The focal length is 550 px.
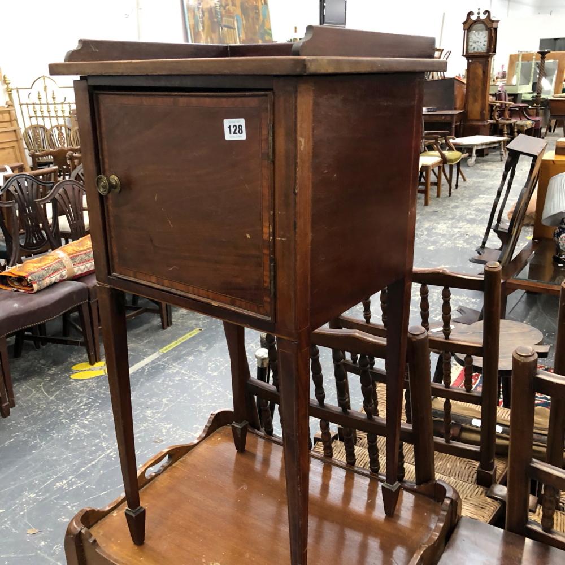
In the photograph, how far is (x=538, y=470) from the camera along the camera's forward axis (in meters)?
0.91

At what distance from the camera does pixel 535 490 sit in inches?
56.9

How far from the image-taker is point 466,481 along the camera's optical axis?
144cm

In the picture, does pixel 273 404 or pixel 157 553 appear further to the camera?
pixel 273 404

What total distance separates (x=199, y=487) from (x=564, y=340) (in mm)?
847

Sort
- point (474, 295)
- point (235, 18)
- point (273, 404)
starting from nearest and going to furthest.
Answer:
point (273, 404) → point (474, 295) → point (235, 18)

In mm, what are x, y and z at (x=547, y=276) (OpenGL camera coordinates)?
(1278, 31, -2643)

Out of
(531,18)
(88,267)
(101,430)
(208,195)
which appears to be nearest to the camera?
(208,195)

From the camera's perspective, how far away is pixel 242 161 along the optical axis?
721mm

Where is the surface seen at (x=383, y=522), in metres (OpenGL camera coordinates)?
(0.20, -0.47, -1.09)

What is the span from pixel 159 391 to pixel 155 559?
152 cm

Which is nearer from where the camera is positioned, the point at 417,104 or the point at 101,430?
the point at 417,104

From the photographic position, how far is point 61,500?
1858mm

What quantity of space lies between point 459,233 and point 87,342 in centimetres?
335

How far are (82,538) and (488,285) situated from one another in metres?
1.02

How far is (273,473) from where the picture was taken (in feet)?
4.11

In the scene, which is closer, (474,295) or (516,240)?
(516,240)

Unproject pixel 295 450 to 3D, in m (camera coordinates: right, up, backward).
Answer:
(0.02, -0.24, -0.80)

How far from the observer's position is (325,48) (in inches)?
26.3

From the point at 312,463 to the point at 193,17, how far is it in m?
7.61

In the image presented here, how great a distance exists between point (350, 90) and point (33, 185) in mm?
2754

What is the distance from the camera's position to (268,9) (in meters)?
8.41

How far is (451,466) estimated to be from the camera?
1518 mm
